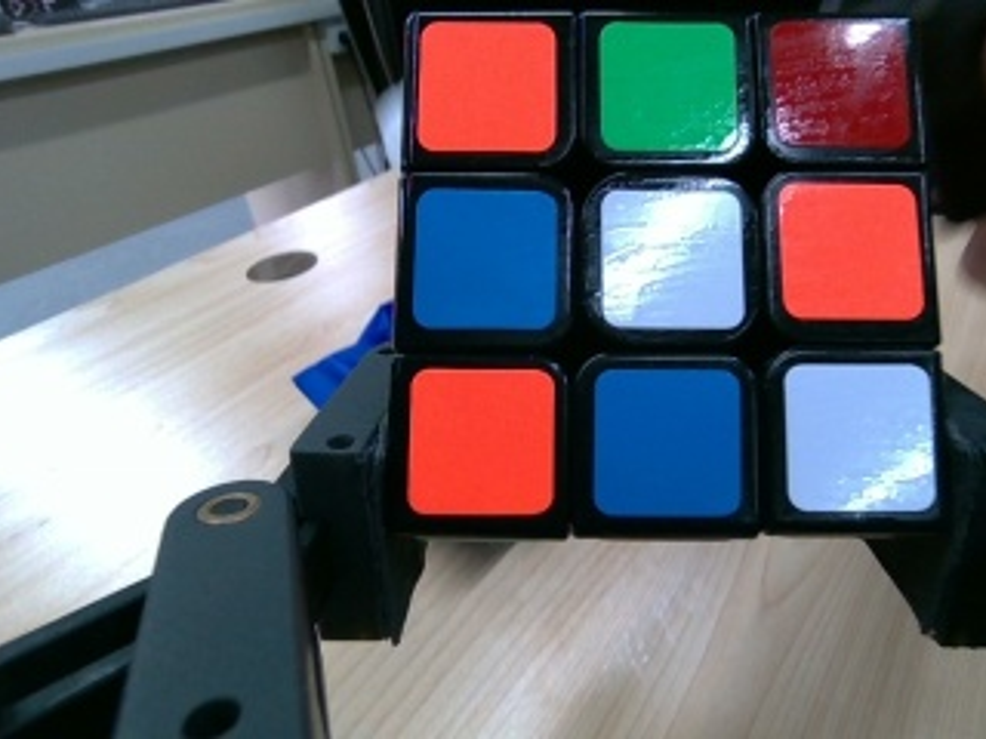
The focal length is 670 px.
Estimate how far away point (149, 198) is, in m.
1.486
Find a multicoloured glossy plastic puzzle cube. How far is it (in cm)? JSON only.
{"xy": [670, 306], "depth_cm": 7.8}
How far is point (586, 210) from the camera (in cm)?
8.0
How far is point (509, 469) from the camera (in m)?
0.077
